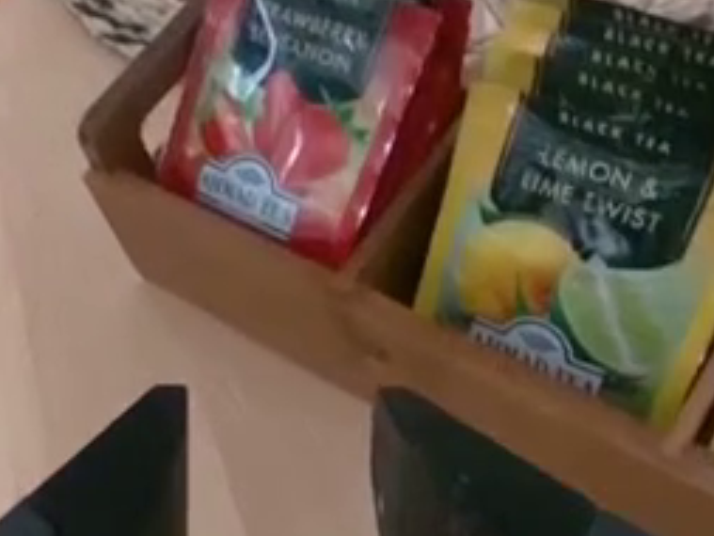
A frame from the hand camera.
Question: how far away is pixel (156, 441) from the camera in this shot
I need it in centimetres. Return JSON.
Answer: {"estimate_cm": 8.7}

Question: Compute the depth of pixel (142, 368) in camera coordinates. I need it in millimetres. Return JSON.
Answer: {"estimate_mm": 265}

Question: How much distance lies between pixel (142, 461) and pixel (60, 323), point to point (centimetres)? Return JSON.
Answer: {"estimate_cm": 20.9}

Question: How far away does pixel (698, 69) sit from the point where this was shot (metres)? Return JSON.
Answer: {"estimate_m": 0.197}

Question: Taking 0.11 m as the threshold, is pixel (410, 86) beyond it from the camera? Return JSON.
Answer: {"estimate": true}

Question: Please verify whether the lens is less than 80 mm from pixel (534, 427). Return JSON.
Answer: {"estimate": false}

